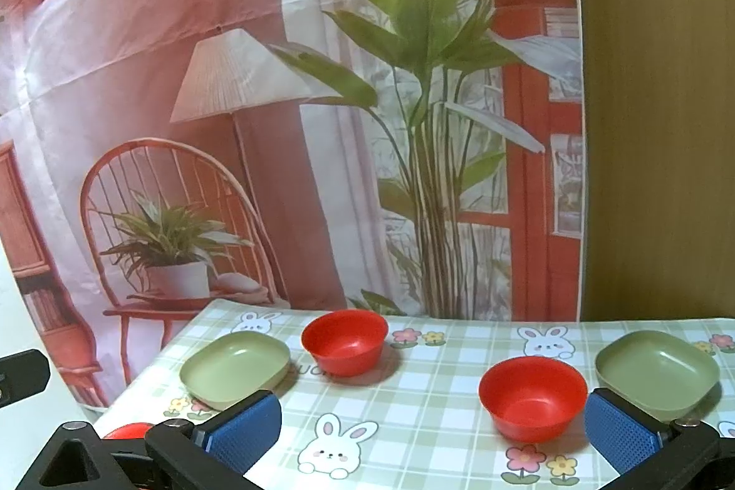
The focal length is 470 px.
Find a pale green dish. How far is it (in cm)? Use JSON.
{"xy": [654, 370], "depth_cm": 56.7}
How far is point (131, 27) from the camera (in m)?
0.559
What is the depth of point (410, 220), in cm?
71.5
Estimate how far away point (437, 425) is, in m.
0.530
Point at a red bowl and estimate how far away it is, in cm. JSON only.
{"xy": [532, 398], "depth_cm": 54.3}
